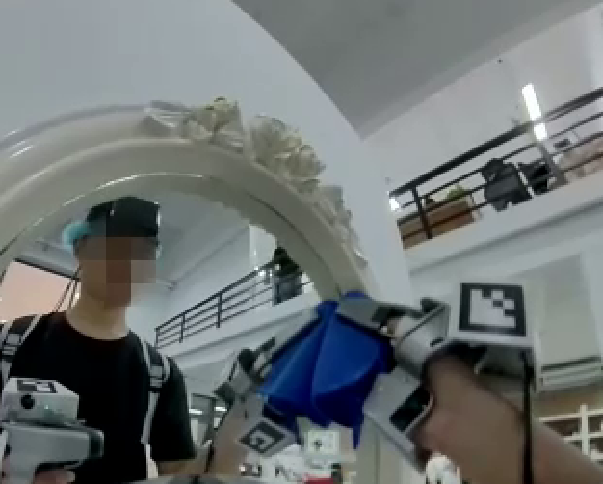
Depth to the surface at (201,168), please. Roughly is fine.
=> ~0.26 metres
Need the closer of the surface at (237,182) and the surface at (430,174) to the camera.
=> The surface at (237,182)
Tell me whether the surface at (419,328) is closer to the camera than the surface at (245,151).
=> Yep
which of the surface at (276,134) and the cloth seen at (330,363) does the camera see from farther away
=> The surface at (276,134)
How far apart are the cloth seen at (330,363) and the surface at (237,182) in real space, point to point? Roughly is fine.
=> ~0.20 metres
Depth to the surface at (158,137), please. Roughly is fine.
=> ~0.21 metres
